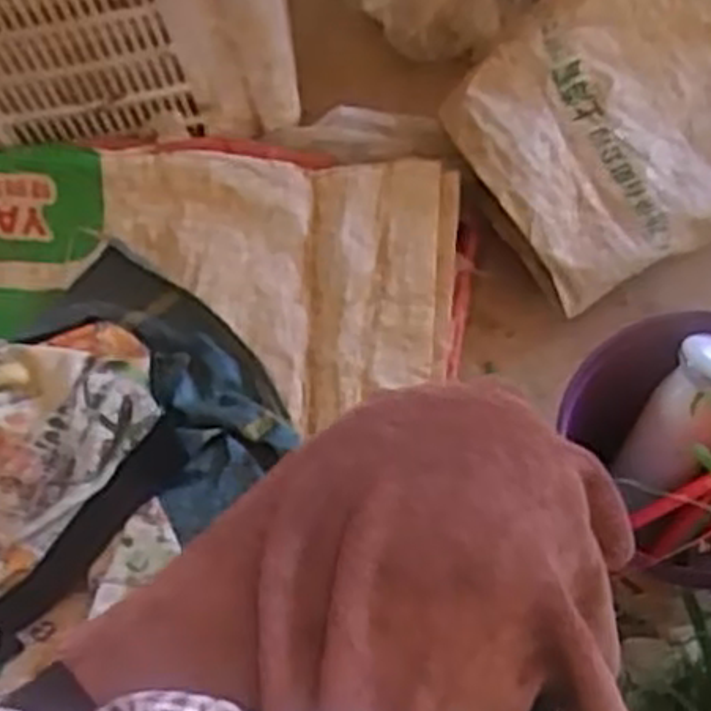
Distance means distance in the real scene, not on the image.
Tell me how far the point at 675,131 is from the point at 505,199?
214 mm

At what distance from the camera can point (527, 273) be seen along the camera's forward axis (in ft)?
3.524

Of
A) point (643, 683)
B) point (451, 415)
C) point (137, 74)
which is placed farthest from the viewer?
point (137, 74)

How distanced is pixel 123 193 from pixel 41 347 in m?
0.224

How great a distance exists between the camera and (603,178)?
1.070 m

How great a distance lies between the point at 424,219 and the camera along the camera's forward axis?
3.524ft

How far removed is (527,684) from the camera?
1.429ft

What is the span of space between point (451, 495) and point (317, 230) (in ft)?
2.433

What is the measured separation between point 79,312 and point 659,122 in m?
0.616

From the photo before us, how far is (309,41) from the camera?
1272 mm

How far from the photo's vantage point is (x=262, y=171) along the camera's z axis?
113.5cm

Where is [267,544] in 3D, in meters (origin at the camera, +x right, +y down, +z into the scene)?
(-0.032, 0.070, 0.387)

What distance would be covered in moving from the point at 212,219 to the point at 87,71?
0.570 ft

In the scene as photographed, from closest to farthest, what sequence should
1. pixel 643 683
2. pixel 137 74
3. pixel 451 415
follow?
pixel 451 415 → pixel 643 683 → pixel 137 74

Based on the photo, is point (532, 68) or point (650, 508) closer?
point (650, 508)

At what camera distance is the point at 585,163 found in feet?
3.533

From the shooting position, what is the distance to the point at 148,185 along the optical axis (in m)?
1.134

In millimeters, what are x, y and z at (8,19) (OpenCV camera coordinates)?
(-288, -277, 986)

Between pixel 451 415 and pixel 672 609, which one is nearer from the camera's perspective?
pixel 451 415

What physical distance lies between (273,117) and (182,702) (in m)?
0.870

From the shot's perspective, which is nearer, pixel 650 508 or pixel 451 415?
pixel 451 415

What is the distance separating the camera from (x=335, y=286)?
1.068m

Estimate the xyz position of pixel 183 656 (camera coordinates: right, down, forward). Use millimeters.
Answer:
(-64, 113, 393)
